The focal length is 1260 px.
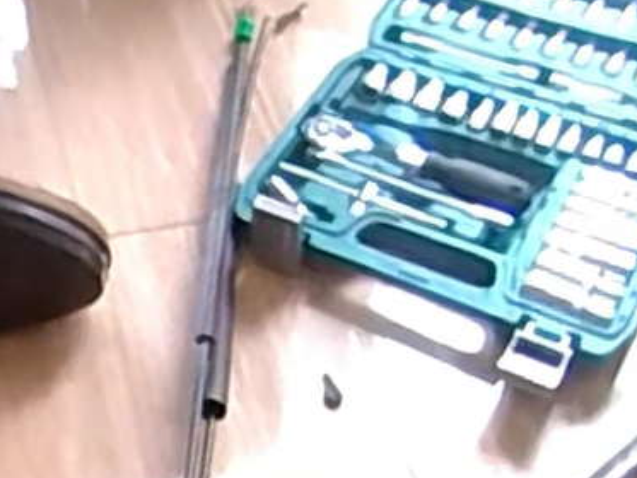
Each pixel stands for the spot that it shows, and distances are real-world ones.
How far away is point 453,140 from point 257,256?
17.3 cm

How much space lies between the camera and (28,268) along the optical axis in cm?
70.4

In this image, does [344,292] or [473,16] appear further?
[473,16]

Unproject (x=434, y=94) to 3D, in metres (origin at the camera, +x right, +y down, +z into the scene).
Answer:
(0.081, -0.101, 0.898)

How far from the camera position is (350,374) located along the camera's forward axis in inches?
30.17

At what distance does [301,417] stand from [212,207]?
164 mm

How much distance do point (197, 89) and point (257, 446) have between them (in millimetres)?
310

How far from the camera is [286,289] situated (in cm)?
78.7

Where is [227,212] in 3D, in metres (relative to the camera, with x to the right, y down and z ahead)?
(-0.058, -0.017, 0.802)

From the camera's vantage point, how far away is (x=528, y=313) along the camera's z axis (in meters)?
0.752

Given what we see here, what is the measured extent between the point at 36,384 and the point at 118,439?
0.195 feet

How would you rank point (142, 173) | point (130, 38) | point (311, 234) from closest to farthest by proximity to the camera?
point (311, 234) → point (142, 173) → point (130, 38)

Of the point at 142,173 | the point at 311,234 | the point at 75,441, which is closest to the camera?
the point at 75,441

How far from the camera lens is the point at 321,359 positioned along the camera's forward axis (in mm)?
765

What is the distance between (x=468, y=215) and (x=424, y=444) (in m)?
0.169

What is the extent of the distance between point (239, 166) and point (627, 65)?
300 mm

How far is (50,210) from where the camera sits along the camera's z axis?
27.30 inches

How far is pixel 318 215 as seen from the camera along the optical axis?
2.649 feet

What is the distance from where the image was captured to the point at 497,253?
0.789 m

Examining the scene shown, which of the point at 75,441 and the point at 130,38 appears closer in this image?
the point at 75,441

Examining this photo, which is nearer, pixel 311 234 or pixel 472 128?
pixel 311 234

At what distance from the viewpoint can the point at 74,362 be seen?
732 mm

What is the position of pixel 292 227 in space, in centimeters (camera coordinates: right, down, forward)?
(-1.6, -0.7, 76.9)
